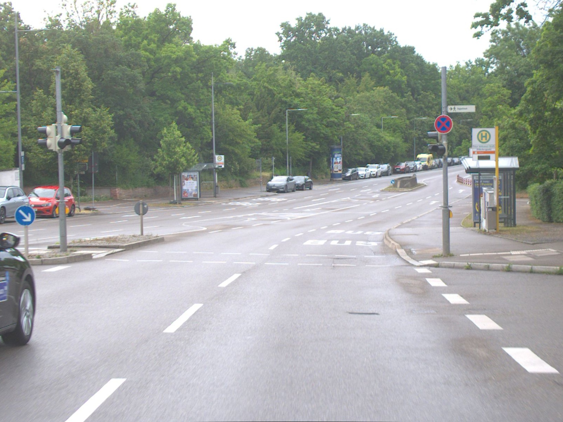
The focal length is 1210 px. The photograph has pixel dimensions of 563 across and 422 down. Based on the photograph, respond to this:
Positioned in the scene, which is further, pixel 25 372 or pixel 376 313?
pixel 376 313

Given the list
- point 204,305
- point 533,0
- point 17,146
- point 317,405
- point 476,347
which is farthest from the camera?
point 17,146

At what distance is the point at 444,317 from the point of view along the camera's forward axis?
14.4 m

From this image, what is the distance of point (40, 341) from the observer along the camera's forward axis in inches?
474

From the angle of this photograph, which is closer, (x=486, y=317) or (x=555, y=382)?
(x=555, y=382)

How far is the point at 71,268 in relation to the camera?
23.3 m

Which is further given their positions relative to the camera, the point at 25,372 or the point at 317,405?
the point at 25,372

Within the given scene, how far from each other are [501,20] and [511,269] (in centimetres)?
1842

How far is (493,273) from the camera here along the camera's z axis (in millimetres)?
21790

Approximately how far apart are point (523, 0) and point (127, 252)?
16905 mm

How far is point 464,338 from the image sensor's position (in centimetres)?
1227

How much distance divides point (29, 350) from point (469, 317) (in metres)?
5.48

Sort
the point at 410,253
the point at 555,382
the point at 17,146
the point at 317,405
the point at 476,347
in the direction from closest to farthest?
the point at 317,405, the point at 555,382, the point at 476,347, the point at 410,253, the point at 17,146

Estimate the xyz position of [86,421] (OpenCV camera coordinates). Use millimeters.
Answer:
(-1288, 1382, 7984)

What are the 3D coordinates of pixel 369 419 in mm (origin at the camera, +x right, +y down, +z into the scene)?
(590, 1390, 8075)

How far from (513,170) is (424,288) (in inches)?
1133

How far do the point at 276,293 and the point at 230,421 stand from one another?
9.88 metres

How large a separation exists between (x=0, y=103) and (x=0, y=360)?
58.7 meters

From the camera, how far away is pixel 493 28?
3883 cm

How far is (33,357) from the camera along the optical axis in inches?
436

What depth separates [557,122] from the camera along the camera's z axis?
4252 cm

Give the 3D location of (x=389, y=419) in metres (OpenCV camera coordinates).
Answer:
(0.74, 1.41, 8.24)

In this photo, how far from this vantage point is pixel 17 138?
221 ft
